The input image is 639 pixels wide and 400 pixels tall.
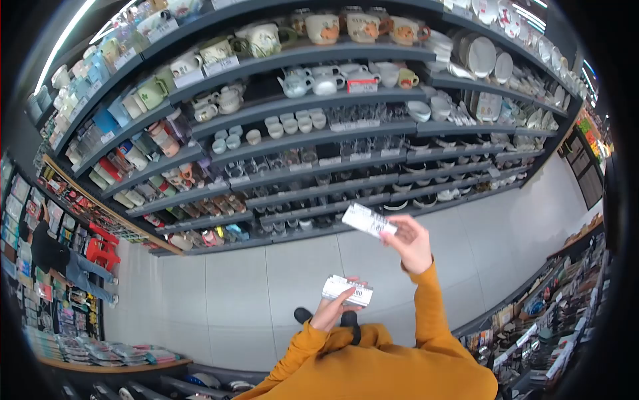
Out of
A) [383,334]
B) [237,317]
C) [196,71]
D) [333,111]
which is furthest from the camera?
[237,317]

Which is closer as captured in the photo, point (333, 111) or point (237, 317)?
point (333, 111)

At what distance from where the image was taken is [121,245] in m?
1.84

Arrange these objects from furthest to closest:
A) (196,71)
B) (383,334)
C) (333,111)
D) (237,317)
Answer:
(237,317) > (333,111) > (383,334) > (196,71)

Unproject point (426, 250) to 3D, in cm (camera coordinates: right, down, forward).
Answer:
(20.8, 8.1, 30.8)

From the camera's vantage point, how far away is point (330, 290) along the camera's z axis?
401 millimetres

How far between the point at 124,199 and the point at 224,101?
99.0 cm

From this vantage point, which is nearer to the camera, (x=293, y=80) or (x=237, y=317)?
(x=293, y=80)

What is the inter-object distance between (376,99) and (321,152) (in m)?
0.36

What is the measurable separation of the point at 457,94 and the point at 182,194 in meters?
1.68

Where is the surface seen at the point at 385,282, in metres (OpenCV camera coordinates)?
(0.637, 0.642, 1.500)

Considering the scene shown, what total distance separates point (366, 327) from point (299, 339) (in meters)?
0.35

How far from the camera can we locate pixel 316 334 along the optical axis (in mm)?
362

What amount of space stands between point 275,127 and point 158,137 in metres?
0.50

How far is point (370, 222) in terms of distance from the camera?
338 mm

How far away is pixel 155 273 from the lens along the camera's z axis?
1.66 m

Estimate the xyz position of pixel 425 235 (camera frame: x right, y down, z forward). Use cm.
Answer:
(20.6, 5.4, 31.5)

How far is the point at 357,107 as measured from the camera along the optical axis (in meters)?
0.76

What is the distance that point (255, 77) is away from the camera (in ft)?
2.50

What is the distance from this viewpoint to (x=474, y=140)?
3.049 feet

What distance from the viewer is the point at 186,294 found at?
154.0 cm

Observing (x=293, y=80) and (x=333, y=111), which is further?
(x=333, y=111)

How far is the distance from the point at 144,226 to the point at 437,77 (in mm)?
1959
